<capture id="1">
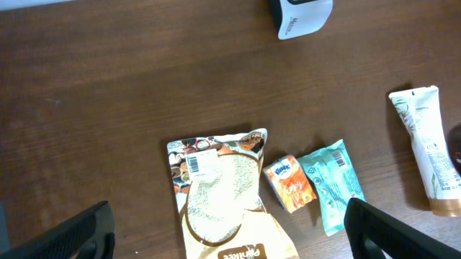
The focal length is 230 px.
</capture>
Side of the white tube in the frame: right.
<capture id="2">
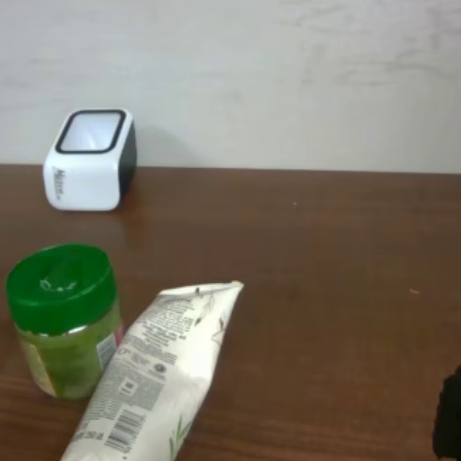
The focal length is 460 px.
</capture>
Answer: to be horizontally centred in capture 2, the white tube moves right.
